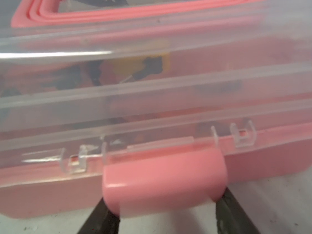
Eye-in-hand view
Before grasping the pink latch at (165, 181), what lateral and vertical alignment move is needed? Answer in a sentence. Shift 1 millimetre left and 25 millimetres up.
